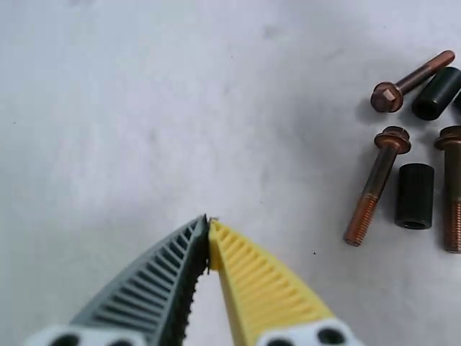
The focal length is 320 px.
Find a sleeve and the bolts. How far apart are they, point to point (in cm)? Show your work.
Sleeve: at (415, 194), depth ≈ 17.9 cm
Bolts: at (377, 184), depth ≈ 18.5 cm
Gap in the image plane ≈ 1.8 cm
Depth gap = 18.5 − 17.9 = 0.6 cm
Straight-line distance = √(gap in the image plane² + depth gap²) = √(1.8² + 0.6²) = 1.9 cm
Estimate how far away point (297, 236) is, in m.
0.18
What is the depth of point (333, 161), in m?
0.20
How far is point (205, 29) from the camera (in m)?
0.24
